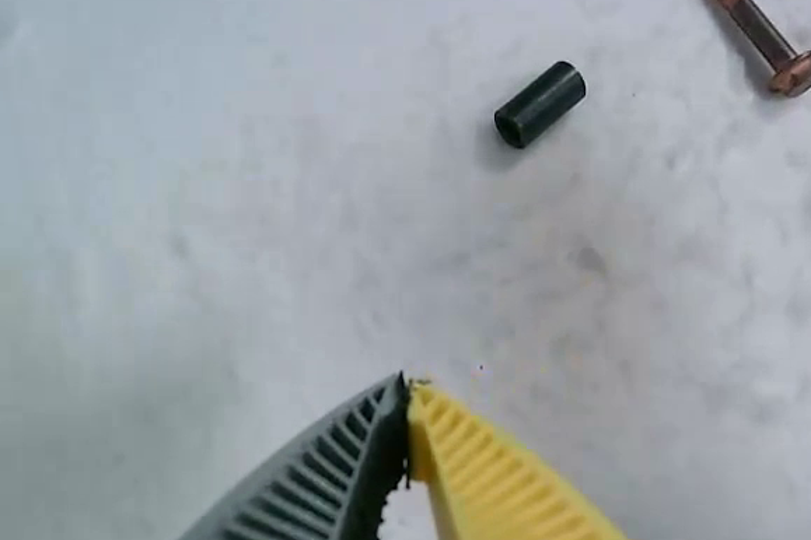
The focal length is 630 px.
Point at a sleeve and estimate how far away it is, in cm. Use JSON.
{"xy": [539, 105], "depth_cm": 24.1}
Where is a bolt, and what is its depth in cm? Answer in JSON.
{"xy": [757, 28], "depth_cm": 26.2}
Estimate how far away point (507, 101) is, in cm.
25.7
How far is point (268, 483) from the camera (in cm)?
9.6
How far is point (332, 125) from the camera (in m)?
0.252
